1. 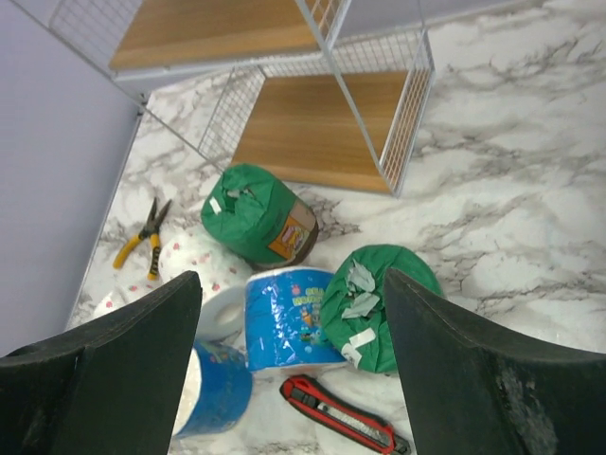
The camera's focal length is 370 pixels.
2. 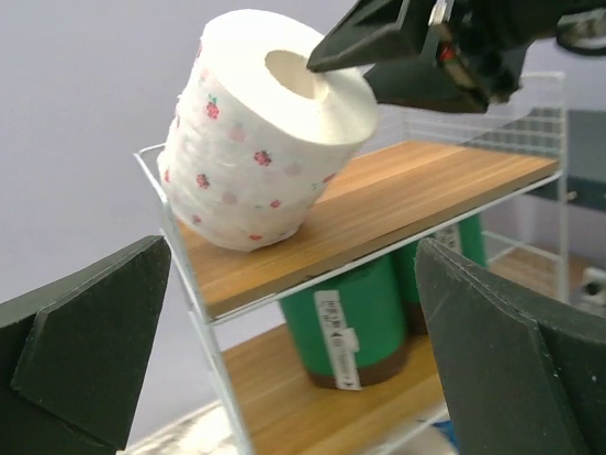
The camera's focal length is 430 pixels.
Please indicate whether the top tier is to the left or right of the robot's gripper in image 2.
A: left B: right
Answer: B: right
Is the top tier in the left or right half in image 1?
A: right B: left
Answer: B: left
